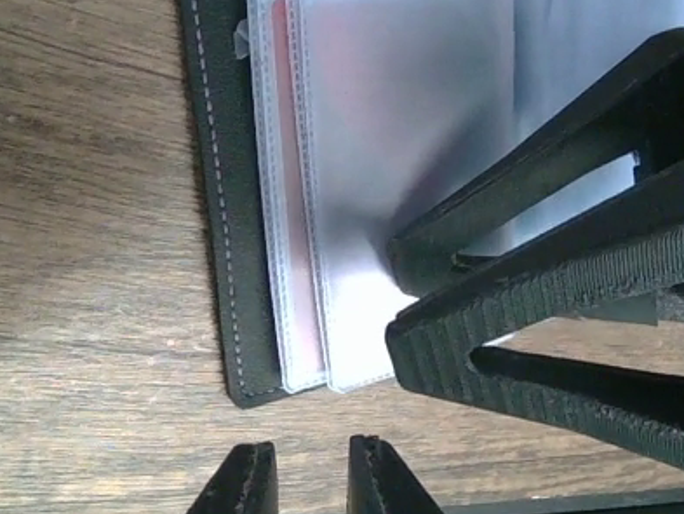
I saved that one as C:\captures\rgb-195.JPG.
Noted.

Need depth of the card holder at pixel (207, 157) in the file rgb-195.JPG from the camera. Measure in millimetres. 147 mm
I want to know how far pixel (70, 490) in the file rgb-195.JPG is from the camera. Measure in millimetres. 154 mm
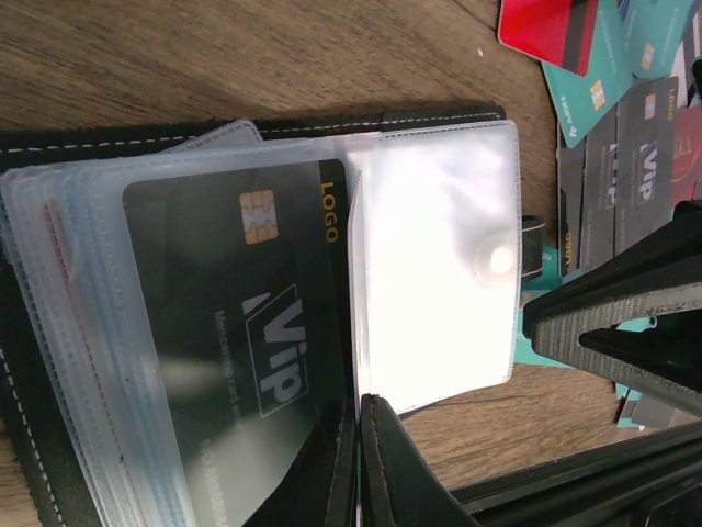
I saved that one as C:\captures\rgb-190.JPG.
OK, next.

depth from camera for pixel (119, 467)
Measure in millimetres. 93 mm
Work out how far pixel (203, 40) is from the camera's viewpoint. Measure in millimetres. 97 mm
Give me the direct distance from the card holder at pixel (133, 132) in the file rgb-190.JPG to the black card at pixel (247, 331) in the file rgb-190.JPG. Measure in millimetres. 50 mm
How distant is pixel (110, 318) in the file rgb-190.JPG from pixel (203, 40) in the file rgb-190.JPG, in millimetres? 65 mm
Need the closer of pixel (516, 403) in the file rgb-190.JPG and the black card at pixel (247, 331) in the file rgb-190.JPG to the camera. the black card at pixel (247, 331) in the file rgb-190.JPG
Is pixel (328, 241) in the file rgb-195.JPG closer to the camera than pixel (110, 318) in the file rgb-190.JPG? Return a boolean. false
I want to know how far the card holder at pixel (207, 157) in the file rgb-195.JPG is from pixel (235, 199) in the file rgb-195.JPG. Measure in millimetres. 11 mm
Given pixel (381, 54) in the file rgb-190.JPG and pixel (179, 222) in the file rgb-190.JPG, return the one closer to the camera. pixel (179, 222) in the file rgb-190.JPG
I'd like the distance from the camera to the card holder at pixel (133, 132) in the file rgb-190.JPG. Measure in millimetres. 93 mm
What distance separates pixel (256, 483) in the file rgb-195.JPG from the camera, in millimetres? 80 mm
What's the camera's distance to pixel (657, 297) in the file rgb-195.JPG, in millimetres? 161 mm
